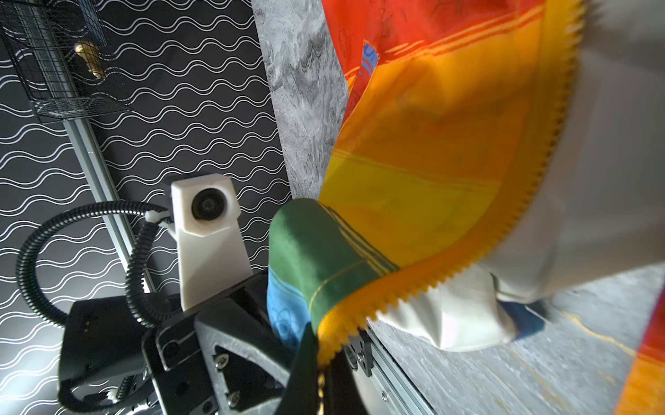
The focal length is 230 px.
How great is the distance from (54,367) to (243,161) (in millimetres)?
601

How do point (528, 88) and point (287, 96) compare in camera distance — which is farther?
point (287, 96)

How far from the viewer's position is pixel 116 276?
534mm

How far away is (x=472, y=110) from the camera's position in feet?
0.311

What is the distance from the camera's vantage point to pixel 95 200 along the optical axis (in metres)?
0.490

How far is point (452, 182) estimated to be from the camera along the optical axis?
98 mm

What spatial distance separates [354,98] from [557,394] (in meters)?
0.191

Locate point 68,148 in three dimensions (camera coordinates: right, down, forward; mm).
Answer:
(-513, -102, 471)

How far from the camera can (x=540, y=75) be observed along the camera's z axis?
0.075 metres

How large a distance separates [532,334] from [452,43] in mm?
134

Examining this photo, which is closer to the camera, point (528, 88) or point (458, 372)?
point (528, 88)

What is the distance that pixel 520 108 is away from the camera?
81mm

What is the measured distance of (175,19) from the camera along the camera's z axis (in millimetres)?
505

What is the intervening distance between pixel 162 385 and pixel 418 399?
0.237 m

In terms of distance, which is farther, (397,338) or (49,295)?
(49,295)

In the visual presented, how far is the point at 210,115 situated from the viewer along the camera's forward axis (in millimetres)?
556

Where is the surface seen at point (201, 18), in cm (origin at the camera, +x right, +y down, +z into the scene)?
(-26.6, -38.6, 52.0)
